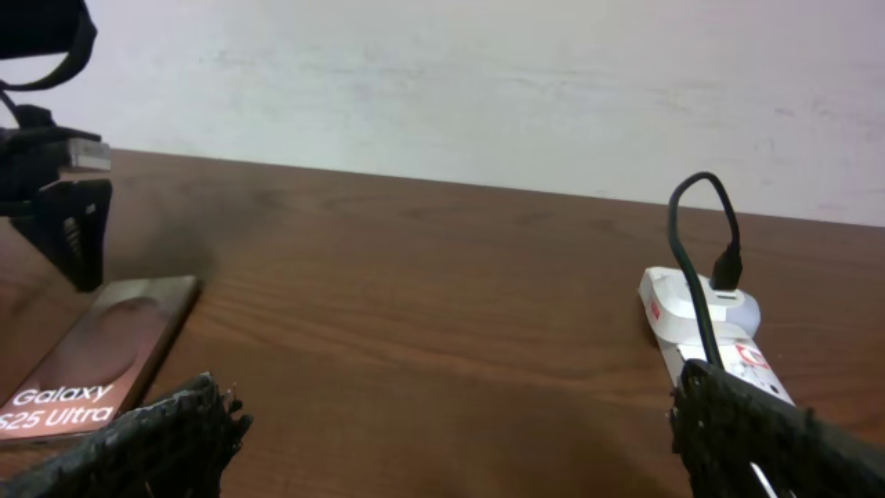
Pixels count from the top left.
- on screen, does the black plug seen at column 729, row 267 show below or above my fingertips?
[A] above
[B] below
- [A] above
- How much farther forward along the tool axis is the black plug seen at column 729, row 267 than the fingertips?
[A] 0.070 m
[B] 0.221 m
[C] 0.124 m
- [B] 0.221 m
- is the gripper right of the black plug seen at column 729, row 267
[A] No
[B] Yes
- [A] No
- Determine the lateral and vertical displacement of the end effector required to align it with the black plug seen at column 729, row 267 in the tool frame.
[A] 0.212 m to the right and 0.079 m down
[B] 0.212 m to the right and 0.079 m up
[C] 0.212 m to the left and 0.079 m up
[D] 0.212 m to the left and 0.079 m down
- [A] 0.212 m to the right and 0.079 m down
